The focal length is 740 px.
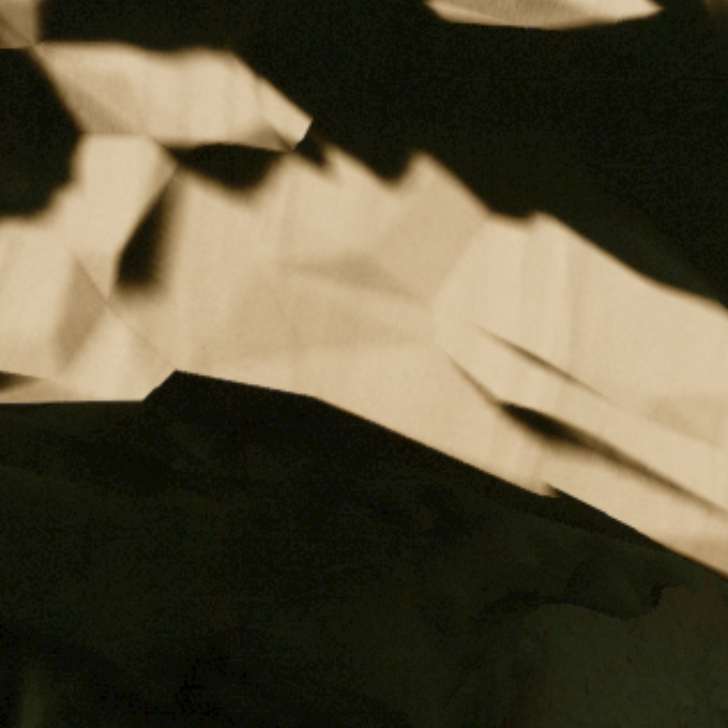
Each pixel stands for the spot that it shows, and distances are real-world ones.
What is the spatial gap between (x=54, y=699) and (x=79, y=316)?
6.49 meters

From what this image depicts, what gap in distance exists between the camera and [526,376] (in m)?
6.56

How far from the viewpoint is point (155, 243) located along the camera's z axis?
6.55 meters

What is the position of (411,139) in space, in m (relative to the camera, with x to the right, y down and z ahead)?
(0.45, -2.08, 6.62)

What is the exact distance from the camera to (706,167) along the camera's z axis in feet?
21.8

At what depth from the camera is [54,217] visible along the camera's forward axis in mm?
6367

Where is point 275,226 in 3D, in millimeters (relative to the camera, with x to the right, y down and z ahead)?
(-729, -1234, 6614)

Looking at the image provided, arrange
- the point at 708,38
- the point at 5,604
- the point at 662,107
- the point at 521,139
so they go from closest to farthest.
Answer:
the point at 708,38
the point at 662,107
the point at 521,139
the point at 5,604

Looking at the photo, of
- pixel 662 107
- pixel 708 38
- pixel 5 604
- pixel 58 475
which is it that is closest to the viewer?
pixel 708 38

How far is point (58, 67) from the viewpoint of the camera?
20.7 feet

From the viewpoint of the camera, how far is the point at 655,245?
6797mm

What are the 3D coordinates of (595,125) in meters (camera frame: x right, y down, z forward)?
(2.34, -2.42, 6.93)

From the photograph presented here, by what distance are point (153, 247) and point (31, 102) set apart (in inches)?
60.3

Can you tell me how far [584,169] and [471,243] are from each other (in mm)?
1421

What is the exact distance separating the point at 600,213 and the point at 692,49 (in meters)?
1.77

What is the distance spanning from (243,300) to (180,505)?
453 centimetres

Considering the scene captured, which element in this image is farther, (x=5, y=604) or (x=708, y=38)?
(x=5, y=604)

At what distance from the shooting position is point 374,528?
34.9ft

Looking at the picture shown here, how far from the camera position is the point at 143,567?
10589mm

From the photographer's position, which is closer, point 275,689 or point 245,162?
point 245,162

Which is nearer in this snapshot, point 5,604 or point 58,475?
point 58,475

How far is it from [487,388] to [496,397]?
118mm

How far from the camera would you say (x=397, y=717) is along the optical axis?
426 inches
